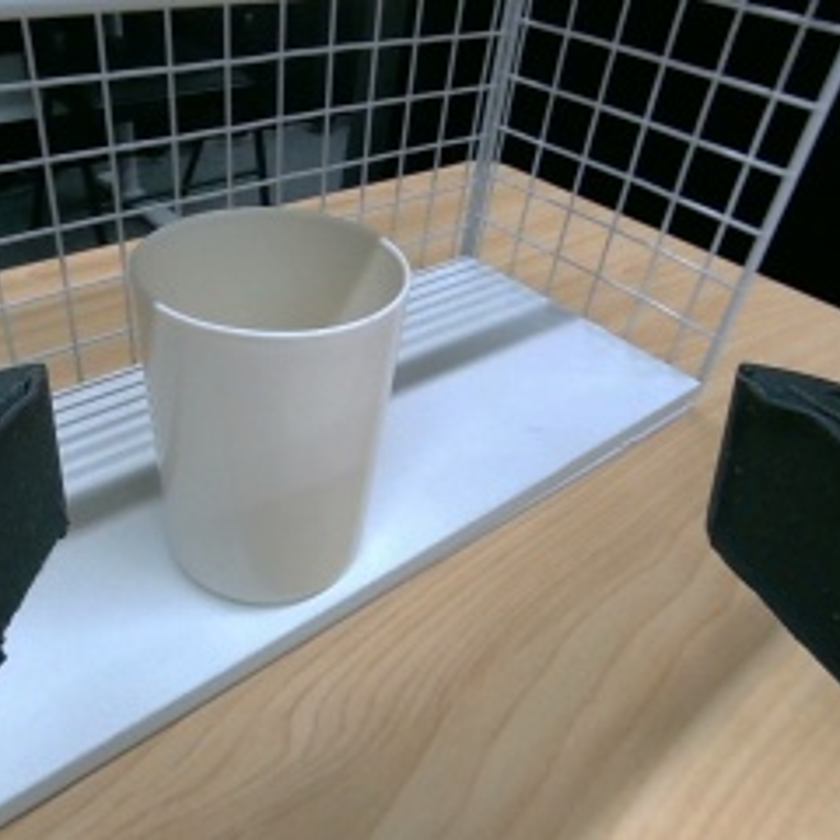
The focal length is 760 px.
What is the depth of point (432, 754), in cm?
22.1
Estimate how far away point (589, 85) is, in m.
0.772
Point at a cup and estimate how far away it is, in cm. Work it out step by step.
Location: (267, 288)
Endpoints: (267, 208), (267, 600)
Size in pixels = 600 - 208 = 392 px
Physical size ≈ 11.7 cm
Depth = focal length * physical size / size in pixels = 760 * 11.7 / 392 = 22.7 cm
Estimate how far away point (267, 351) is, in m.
0.172
